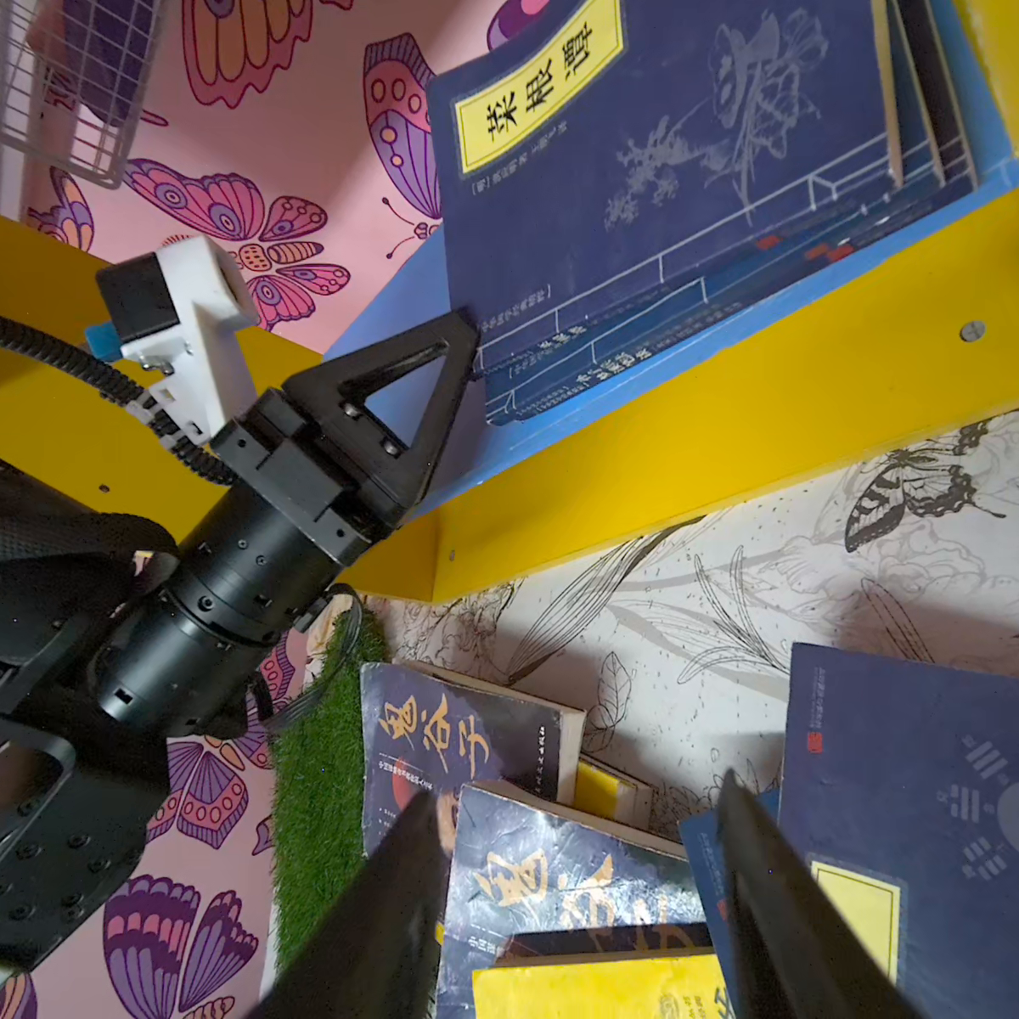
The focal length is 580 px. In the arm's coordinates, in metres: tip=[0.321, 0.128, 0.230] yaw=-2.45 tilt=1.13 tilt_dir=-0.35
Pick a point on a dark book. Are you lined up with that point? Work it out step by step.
Dark book: at (995, 815)
Going straight down, the gripper lands at: (944, 793)
Gap right in the image ~ 0.013 m
Gap up in the image ~ -0.007 m
Image right, in the arm's axes = (cos(yaw), sin(yaw)) = (cos(-2.45), sin(-2.45)) = (-0.770, -0.638)
Image up, in the arm's axes = (-sin(yaw), cos(yaw)) = (0.638, -0.770)
Move = gap right * image right + gap up * image up = 0.013 * (-0.770, -0.638) + (-0.007) * (0.638, -0.770) = (-0.014, -0.003) m
Goal = tip + move = (0.321, 0.128) + (-0.014, -0.003) = (0.307, 0.125) m
Distance to move = sqrt((-0.014)**2 + (-0.003)**2) = 0.014 m
Lined up (within 0.02 m)? 0.014 < 0.02, so yes
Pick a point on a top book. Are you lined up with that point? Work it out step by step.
Top book: at (650, 136)
Going straight down, the gripper lands at: (944, 793)
Gap right in the image ~ 0.004 m
Gap up in the image ~ 0.187 m
Image right, in the arm's axes = (cos(yaw), sin(yaw)) = (cos(-2.45), sin(-2.45)) = (-0.770, -0.638)
Image up, in the arm's axes = (-sin(yaw), cos(yaw)) = (0.638, -0.770)
Move = gap right * image right + gap up * image up = 0.004 * (-0.770, -0.638) + 0.187 * (0.638, -0.770) = (0.116, -0.147) m
Goal = tip + move = (0.321, 0.128) + (0.116, -0.147) = (0.437, -0.019) m
Distance to move = sqrt(0.116**2 + (-0.147)**2) = 0.187 m
Lined up (within 0.02 m)? 0.187 >= 0.02, so no
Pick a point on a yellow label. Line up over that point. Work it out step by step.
Yellow label: at (503, 115)
Going straight down, the gripper lands at: (944, 793)
Gap right in the image ~ -0.058 m
Gap up in the image ~ 0.247 m
Image right, in the arm's axes = (cos(yaw), sin(yaw)) = (cos(-2.45), sin(-2.45)) = (-0.770, -0.638)
Image up, in the arm's axes = (-sin(yaw), cos(yaw)) = (0.638, -0.770)
Move = gap right * image right + gap up * image up = -0.058 * (-0.770, -0.638) + 0.247 * (0.638, -0.770) = (0.202, -0.153) m
Goal = tip + move = (0.321, 0.128) + (0.202, -0.153) = (0.523, -0.025) m
Distance to move = sqrt(0.202**2 + (-0.153)**2) = 0.253 m
Lined up already (within 0.02 m)? 0.253 >= 0.02, so no
